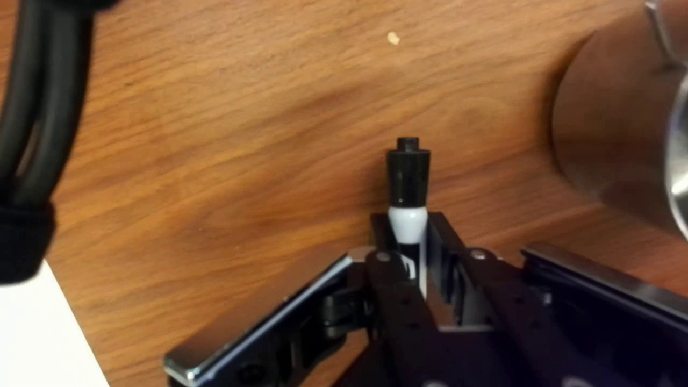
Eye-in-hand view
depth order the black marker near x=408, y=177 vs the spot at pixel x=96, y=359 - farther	The spot at pixel x=96, y=359.
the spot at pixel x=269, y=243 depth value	18.8 centimetres.
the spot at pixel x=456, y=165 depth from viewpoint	18.1 centimetres.
